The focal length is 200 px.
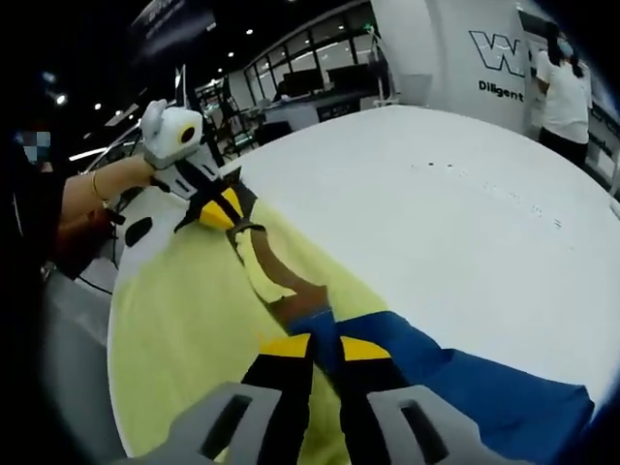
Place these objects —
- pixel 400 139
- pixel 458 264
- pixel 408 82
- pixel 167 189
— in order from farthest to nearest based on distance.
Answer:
1. pixel 408 82
2. pixel 400 139
3. pixel 167 189
4. pixel 458 264

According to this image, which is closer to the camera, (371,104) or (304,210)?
(304,210)

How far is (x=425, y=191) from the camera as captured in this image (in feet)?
0.758

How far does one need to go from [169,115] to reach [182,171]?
8.0cm

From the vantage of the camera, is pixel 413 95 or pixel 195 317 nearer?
pixel 195 317

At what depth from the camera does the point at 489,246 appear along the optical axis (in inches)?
5.94

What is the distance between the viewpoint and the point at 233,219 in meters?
0.238

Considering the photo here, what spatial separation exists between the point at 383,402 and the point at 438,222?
18.8 cm

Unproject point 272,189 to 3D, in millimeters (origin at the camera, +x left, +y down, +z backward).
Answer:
(79, -87, -317)

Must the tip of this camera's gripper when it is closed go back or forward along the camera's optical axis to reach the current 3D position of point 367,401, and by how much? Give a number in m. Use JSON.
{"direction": "back", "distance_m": 0.077}

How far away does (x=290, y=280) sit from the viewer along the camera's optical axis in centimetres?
16.4

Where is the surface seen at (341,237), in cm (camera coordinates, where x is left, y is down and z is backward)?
(-2.0, -0.5, -20.1)

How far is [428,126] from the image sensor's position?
449mm

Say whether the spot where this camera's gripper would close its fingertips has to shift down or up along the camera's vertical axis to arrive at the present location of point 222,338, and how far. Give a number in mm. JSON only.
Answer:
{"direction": "down", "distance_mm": 25}

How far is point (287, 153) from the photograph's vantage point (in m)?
0.445

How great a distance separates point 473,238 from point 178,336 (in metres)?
0.307

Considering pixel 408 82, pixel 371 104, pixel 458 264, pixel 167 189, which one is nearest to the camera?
pixel 458 264

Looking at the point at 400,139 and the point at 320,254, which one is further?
the point at 400,139

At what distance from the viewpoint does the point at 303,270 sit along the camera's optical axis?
0.173 metres

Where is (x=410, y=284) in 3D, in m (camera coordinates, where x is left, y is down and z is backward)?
(-0.070, 0.033, -0.148)

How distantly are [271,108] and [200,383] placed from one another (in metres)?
2.780

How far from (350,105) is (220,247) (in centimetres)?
220.1

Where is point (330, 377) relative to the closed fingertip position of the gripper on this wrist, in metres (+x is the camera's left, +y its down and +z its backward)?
(0.006, 0.028, 0.020)

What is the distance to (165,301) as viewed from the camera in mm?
186

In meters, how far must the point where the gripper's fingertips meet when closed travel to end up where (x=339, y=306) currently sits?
0.014

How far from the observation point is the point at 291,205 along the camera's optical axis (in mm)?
266

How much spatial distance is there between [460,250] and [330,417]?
171 millimetres
